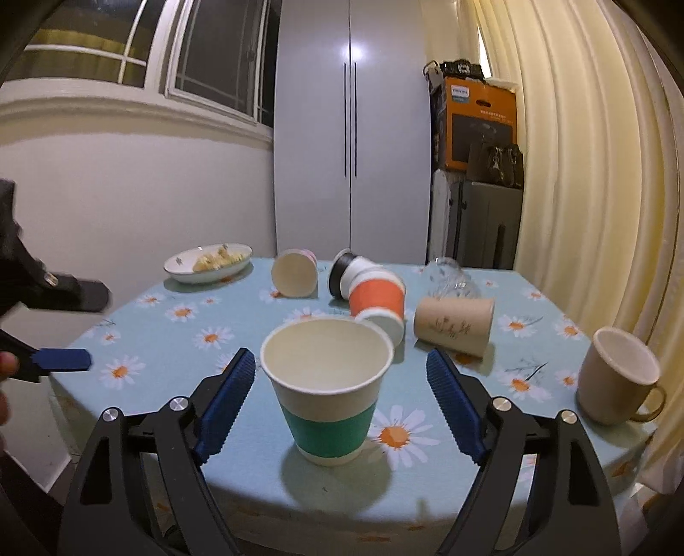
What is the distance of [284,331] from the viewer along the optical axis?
0.537 ft

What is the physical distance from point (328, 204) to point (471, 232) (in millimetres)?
904

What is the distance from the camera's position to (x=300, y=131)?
4.781 ft

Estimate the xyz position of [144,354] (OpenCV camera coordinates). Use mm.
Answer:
(-244, 88, 255)

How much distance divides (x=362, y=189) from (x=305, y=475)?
159.2 cm

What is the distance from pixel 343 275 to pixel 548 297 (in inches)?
40.72

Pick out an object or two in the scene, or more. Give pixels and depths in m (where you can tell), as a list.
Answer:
- daisy tablecloth [171, 338]: 0.295 m
- green sleeve [329, 431]: 0.131 m
- beige mug [616, 383]
- clear glass [451, 280]

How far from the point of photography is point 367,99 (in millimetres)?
1331

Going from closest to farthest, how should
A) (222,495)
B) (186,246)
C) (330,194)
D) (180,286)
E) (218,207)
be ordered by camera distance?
(222,495) < (180,286) < (186,246) < (218,207) < (330,194)

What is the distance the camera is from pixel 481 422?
0.211ft

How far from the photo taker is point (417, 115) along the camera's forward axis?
1.33m

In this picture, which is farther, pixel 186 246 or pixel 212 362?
pixel 186 246

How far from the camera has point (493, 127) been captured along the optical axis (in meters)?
1.03

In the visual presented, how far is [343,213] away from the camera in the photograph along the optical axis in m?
1.63

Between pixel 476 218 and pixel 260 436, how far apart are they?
1.19 metres

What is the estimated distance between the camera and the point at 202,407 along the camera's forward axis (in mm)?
70

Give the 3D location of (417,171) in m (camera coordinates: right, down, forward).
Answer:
(0.483, -0.695, 1.467)

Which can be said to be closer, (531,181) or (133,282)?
(133,282)
